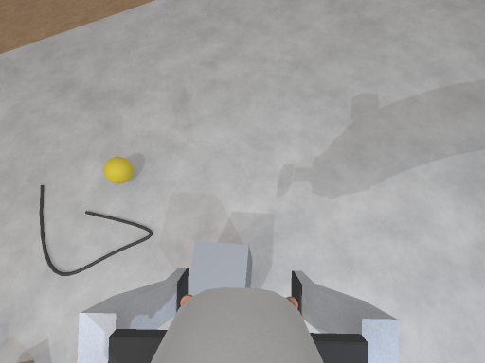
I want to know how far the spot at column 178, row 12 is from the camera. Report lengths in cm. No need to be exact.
The camera is 60 cm from the spot at column 178, row 12.
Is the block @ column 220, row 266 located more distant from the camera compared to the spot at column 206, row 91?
no
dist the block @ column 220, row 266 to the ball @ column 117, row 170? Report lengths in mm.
The distance is about 214 mm.
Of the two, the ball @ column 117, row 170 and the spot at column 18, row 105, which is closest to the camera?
Should be the ball @ column 117, row 170.
